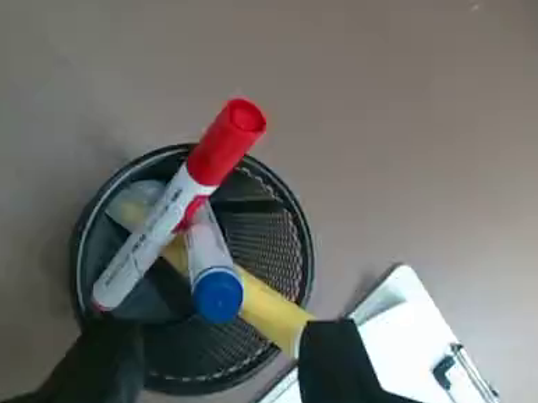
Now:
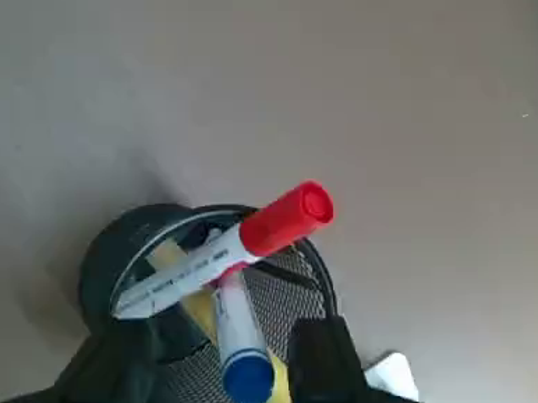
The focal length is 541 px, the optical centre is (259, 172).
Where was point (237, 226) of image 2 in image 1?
[184, 163]
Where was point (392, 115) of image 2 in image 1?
[339, 38]
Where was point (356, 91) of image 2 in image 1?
[297, 23]
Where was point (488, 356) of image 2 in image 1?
[495, 249]
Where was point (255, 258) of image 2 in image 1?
[208, 189]
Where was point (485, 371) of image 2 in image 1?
[496, 264]
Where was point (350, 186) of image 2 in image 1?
[315, 116]
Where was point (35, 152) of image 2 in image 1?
out of view
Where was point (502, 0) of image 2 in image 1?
out of view
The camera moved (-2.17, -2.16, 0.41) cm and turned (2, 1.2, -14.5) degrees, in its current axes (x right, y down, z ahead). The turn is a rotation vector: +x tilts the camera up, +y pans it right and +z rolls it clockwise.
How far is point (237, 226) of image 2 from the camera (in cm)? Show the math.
In image 1: (184, 163)
Lens distortion: small
Corrected for the turn = (184, 163) rotated by (-2, -1.2, 14.5) degrees = (175, 162)
Shift in y = 162 − 226 = -64 px
Pixels from centre = 162 − 172 = -10 px
Depth = (focal length × move down − pixels from centre × move ahead) ÷ shift = (541 × (-2.16) − (-10) × 0.41) ÷ (-64) = (-1168.56 − (-4.1)) ÷ (-64) = -1164.46 ÷ (-64) = 18.2 cm
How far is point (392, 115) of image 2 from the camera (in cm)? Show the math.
In image 1: (339, 38)
Lens distortion: small
Corrected for the turn = (339, 38) rotated by (-2, -1.2, 14.5) degrees = (355, 81)
Shift in x = 355 − 392 = -37 px
Pixels from centre = 355 − 259 = 96 px
Depth = (focal length × move right − pixels from centre × move ahead) ÷ shift = (541 × (-2.17) − 96 × 0.41) ÷ (-37) = (-1173.97 − 39.36) ÷ (-37) = -1213.33 ÷ (-37) = 32.8 cm
